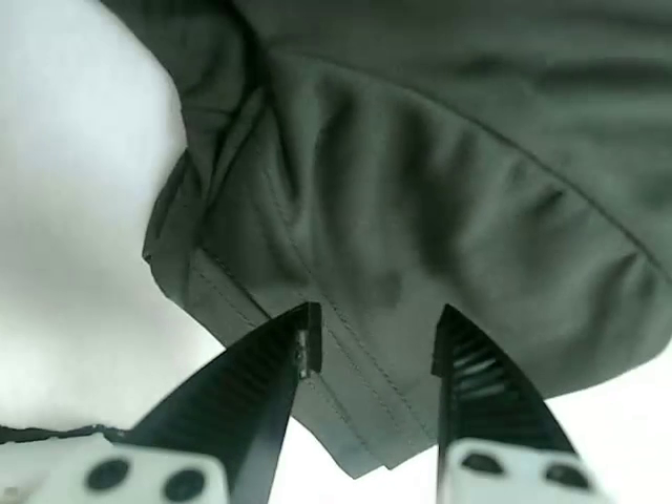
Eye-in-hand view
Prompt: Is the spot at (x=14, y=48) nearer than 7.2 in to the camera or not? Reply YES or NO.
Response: YES

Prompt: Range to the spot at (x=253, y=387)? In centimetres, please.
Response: 9.8

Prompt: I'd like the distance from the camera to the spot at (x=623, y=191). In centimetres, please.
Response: 13.3

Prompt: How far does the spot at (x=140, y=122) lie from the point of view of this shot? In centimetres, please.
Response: 12.5

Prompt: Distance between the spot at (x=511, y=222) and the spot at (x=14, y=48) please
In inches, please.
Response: 5.4

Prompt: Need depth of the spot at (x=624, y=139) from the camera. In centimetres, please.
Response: 12.8

